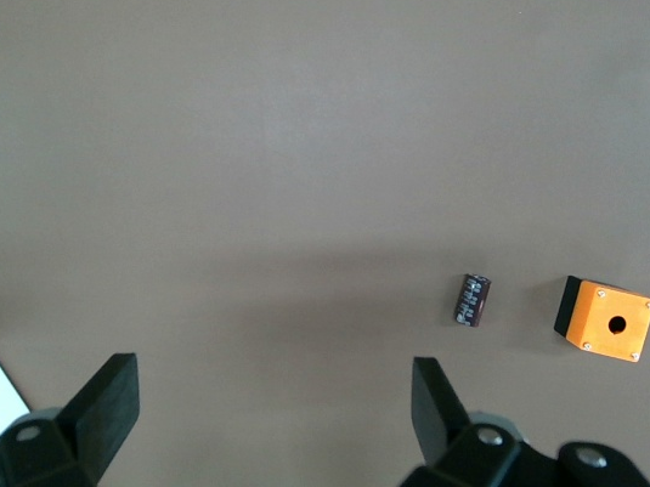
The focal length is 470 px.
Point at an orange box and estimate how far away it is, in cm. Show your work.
Pixel: (603, 317)
Edges: (594, 352), (613, 286)
Apparent size = √((613 - 594)² + (352 - 286)²) = 69 px
True size ≈ 8.0 cm
Depth = focal length × true size / apparent size = 470 × 8.0 / 69 = 54.5 cm
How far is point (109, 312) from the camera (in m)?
0.625
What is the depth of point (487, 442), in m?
0.102
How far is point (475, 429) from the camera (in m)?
0.108
